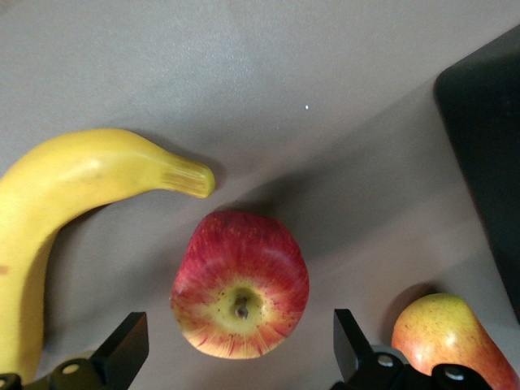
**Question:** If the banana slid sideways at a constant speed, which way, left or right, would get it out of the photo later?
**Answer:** right

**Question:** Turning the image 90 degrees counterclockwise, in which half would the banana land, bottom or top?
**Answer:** bottom

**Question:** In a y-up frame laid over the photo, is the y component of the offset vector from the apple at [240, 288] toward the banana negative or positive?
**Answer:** positive

